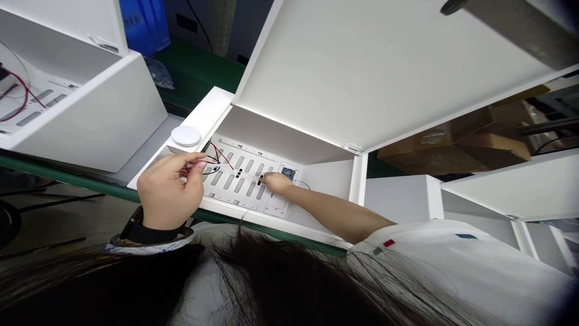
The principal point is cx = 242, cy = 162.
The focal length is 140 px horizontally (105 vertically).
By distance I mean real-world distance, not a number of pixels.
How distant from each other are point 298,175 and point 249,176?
204mm

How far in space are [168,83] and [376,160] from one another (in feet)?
3.431

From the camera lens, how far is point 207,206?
22.0 centimetres

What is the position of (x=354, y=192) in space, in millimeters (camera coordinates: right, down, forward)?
(250, 90, 317)

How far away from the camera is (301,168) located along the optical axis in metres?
0.579

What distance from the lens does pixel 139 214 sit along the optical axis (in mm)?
173

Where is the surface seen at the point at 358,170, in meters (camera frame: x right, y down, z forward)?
(0.276, 0.027, 0.338)

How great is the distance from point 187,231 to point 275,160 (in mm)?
431

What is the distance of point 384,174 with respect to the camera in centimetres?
71.2

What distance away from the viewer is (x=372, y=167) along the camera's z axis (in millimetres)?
715

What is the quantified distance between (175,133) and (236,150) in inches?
12.46

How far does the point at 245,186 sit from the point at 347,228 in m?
0.325

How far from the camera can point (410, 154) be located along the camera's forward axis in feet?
2.057

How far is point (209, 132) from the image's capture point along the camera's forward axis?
271 millimetres

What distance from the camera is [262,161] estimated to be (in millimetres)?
549

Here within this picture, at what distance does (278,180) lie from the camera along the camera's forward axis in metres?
0.428

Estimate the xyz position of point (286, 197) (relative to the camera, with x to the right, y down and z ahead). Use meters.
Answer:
(0.117, 0.126, 0.378)
